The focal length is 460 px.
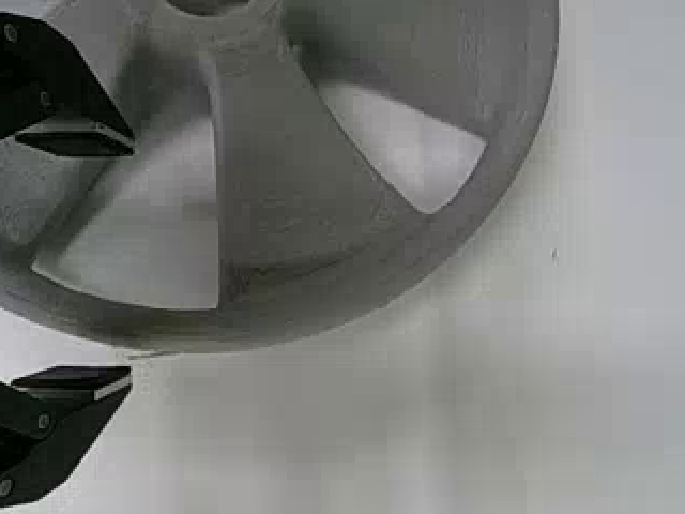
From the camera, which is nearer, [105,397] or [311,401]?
[105,397]

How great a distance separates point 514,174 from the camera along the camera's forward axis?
7.40 inches

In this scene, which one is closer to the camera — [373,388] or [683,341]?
[373,388]

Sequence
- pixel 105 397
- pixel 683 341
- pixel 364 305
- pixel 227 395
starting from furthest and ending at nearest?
pixel 683 341, pixel 227 395, pixel 364 305, pixel 105 397

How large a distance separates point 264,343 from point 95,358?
8.4 cm

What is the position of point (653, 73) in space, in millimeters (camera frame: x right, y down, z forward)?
(167, -98, 250)

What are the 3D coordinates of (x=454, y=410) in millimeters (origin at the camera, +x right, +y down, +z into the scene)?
(51, 70, 211)

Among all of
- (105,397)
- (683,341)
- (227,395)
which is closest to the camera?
(105,397)

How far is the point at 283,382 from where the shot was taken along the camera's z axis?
20.3cm

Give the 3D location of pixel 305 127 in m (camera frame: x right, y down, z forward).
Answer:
(-0.016, -0.054, 0.192)

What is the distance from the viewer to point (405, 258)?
17.7 cm

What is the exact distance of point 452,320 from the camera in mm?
217

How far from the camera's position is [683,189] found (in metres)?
0.241

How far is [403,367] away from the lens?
0.210m

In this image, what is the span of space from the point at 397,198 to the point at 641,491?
0.587 feet

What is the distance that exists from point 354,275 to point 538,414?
0.117m

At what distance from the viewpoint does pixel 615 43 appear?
25.0 centimetres

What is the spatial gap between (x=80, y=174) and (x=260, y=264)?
8.8cm

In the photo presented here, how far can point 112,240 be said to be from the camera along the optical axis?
0.201 m

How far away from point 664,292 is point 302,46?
8.35 inches

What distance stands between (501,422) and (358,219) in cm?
11.5

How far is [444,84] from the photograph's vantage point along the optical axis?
0.703 feet

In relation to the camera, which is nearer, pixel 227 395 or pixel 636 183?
pixel 227 395
